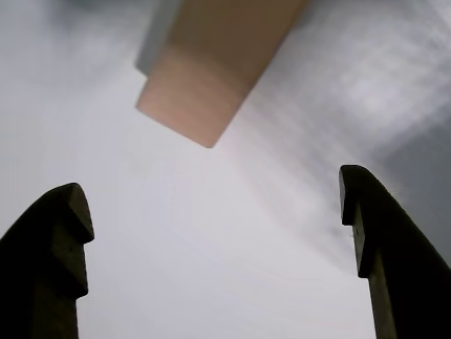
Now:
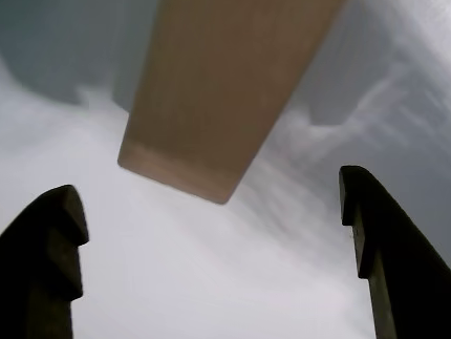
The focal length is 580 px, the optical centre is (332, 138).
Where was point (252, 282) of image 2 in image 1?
[216, 176]
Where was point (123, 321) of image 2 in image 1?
[101, 224]
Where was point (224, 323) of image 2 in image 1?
[191, 223]
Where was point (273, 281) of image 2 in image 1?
[234, 175]
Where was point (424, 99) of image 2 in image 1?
out of view
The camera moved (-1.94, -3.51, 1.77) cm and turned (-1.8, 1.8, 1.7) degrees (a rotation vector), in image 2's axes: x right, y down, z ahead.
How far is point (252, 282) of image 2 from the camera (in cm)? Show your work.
Same point in image 1: (216, 176)
Lens distortion: too large to triangulate
Estimated depth ≈ 16.6 cm
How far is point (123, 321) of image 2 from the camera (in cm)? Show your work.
Same point in image 1: (101, 224)
Lens distortion: too large to triangulate
Estimated depth ≈ 18.1 cm
